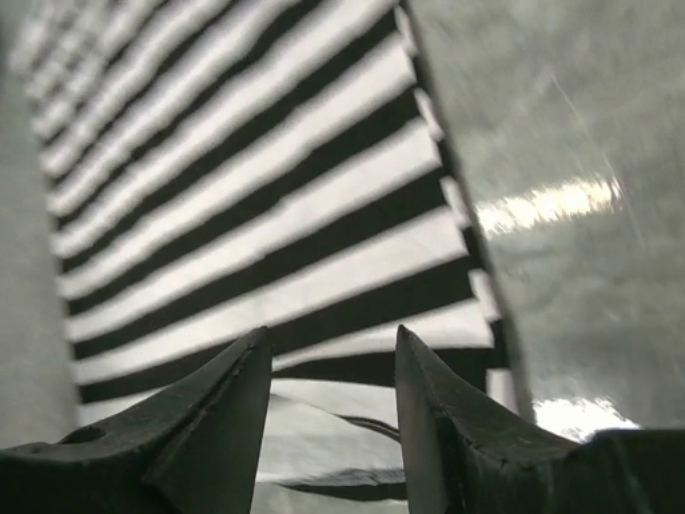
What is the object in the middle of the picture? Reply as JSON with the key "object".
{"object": "black and white striped cloth"}
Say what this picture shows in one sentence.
A black and white striped cloth lies on a shiny grey surface, with two dark gripper fingers reaching in from the bottom of the view.
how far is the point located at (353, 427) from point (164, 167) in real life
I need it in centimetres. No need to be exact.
22
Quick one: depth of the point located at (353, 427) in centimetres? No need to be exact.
25
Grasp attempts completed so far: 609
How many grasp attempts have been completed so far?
609 grasp attempts have been completed so far.
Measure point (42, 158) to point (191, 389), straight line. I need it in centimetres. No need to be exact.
50
